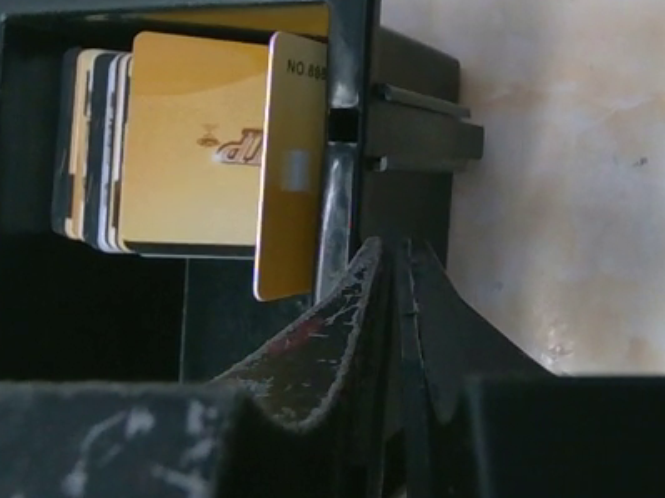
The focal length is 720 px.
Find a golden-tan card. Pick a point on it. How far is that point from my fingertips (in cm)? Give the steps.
Where the fingertips would meet: pixel (396, 252), depth: about 14.9 cm
Golden-tan card: pixel (289, 205), depth: about 14.3 cm
Forward = object depth - fingertip depth = 14.3 - 14.9 = -0.6 cm
Right of the fingertips: about -2.1 cm
Down from the fingertips: about -1.0 cm
Distance = sqrt(forward^2 + right^2 + down^2) = sqrt((-0.6)^2 + (-2.1)^2 + (-1.0)^2) = 2.4 cm
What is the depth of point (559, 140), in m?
0.208
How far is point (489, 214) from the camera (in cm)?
21.5
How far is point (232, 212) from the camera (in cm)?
18.5
